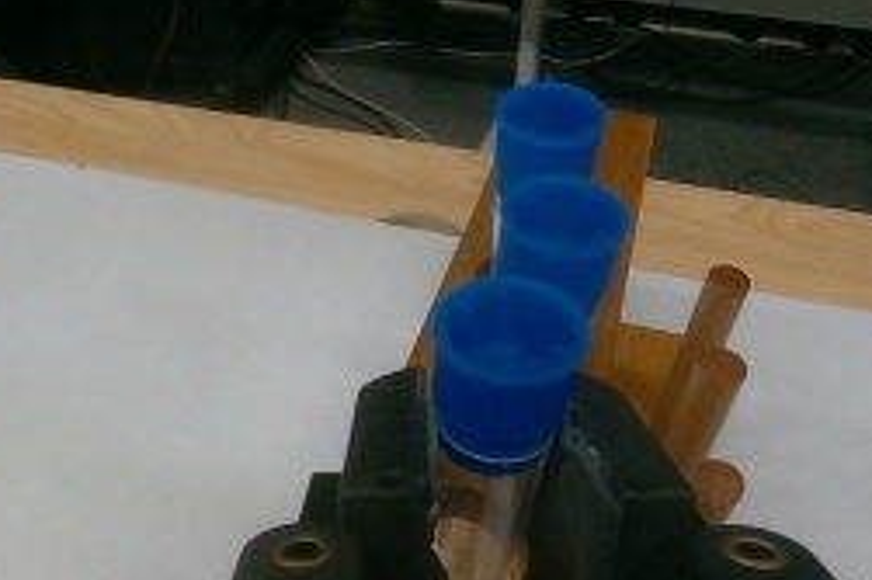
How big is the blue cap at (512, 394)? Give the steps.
Physical size: about 2.0 cm
Edge pixels: (512, 279), (512, 470)
Size in the image = 470 - 279 = 191 px
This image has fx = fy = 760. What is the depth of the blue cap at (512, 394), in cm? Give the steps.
Depth = focal length * physical size / size in the image = 760 * 2.0 / 191 = 8.0 cm
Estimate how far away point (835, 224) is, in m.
0.336
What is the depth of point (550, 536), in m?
0.089
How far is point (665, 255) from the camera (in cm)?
32.2
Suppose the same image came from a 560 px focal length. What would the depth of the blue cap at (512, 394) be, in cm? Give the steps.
Depth = focal length * physical size / size in the image = 560 * 2.0 / 191 = 5.9 cm
